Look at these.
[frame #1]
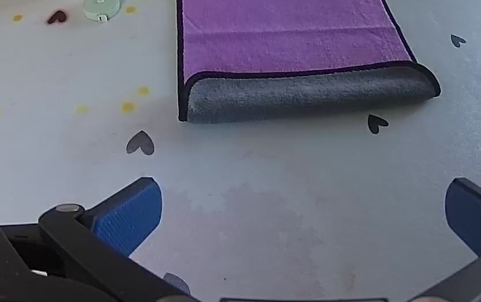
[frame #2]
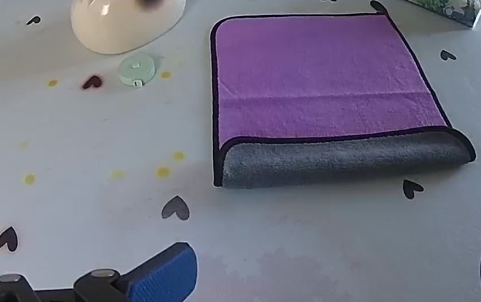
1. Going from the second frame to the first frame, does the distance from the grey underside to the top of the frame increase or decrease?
Decrease.
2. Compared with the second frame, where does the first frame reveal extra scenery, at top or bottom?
Bottom.
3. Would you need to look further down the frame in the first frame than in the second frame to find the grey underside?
No.
